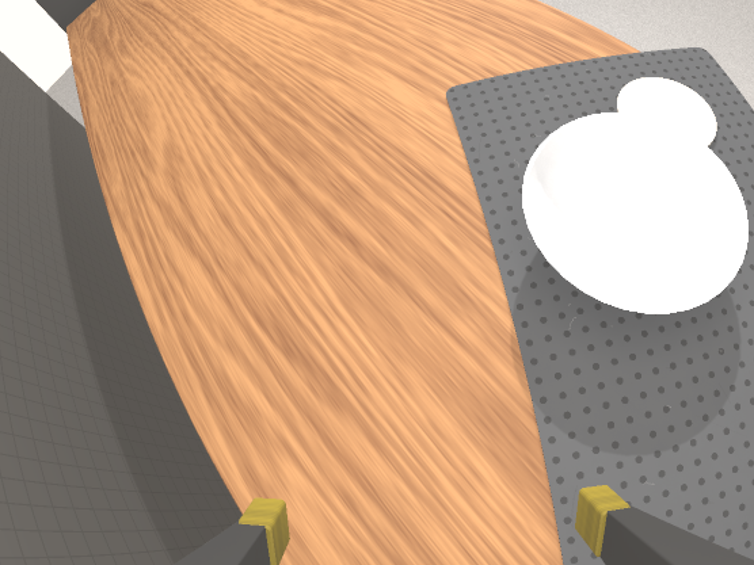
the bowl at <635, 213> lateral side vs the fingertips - right
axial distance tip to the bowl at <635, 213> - 16 cm
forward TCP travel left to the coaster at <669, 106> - 19 cm
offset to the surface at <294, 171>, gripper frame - left by 10 cm / up by 17 cm / forward by 26 cm
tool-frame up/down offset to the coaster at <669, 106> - up by 22 cm
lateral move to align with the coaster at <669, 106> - right by 21 cm
